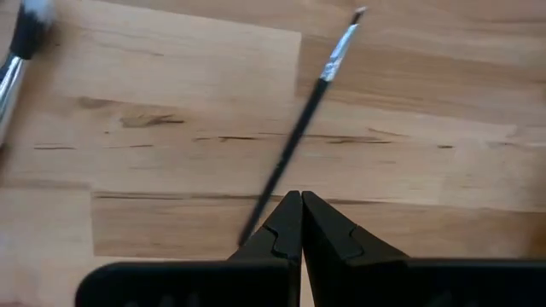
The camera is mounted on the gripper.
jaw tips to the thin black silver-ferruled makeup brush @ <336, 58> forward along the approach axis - 5.8 cm
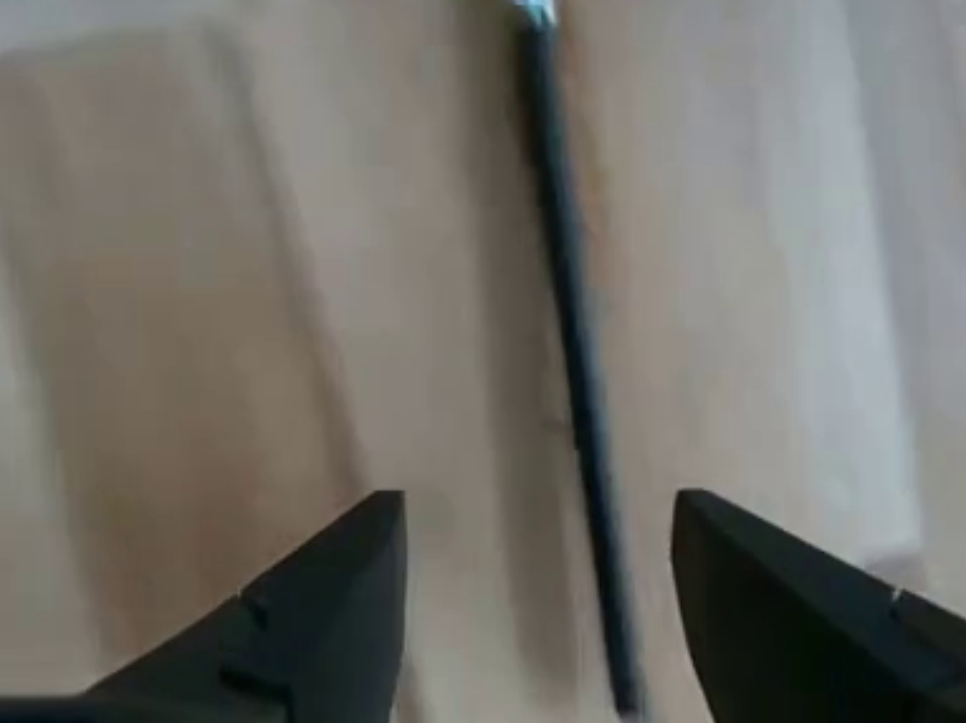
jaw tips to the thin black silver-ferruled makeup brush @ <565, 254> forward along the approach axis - 2.9 cm
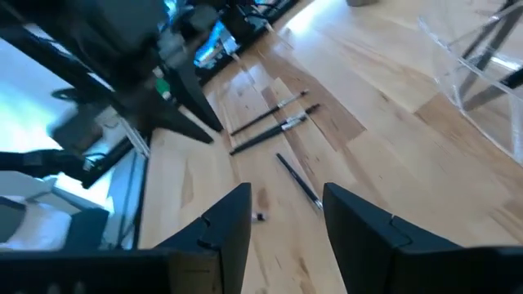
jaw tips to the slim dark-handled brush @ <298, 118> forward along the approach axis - 28.0 cm
